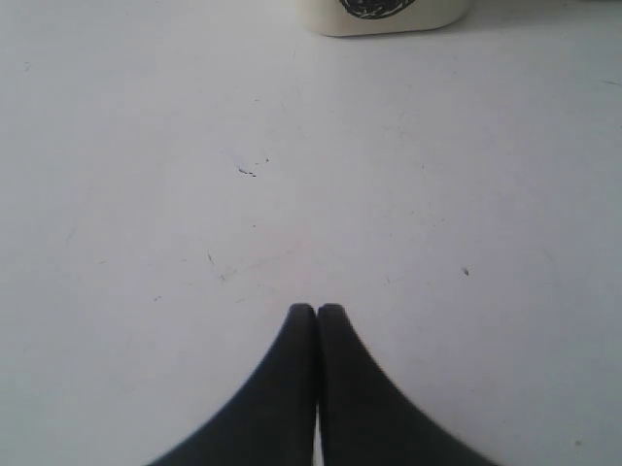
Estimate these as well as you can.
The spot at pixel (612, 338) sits 9 inches from the camera.
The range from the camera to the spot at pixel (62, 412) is 9 inches.
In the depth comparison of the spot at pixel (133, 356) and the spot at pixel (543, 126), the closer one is the spot at pixel (133, 356).
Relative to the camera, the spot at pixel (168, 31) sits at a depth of 18 inches.
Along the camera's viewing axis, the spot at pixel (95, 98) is 15 inches out.
